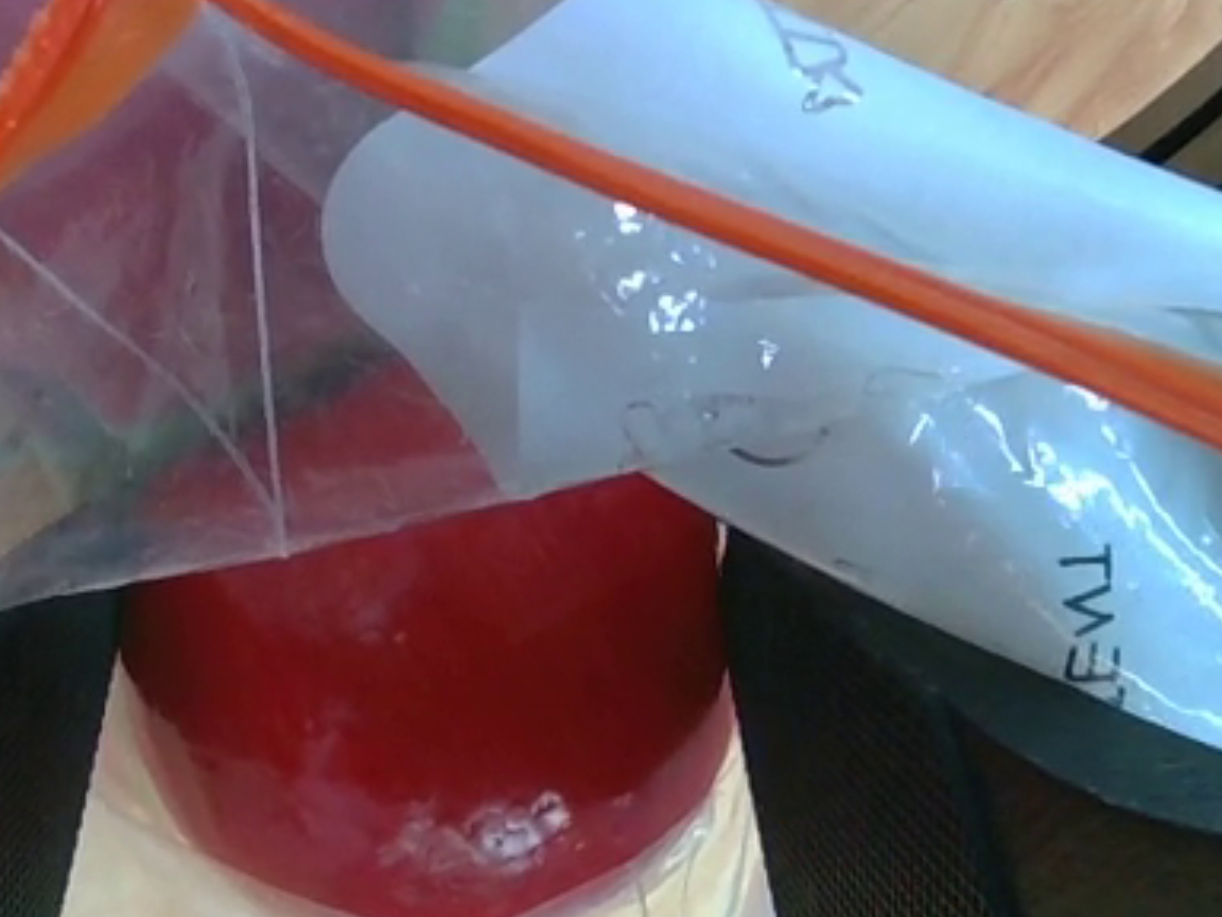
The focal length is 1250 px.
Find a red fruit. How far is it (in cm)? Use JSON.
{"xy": [443, 724], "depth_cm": 11.9}
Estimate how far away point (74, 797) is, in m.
0.127
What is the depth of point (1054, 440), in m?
0.097
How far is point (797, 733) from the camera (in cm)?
11.8
